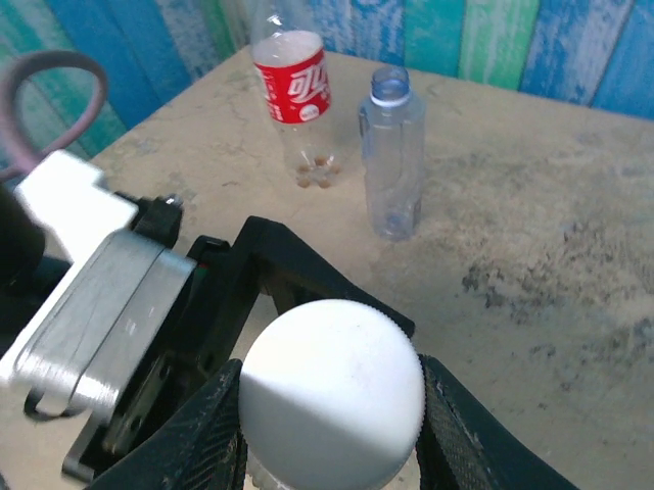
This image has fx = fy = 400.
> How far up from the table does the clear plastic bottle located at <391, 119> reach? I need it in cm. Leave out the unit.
18.0
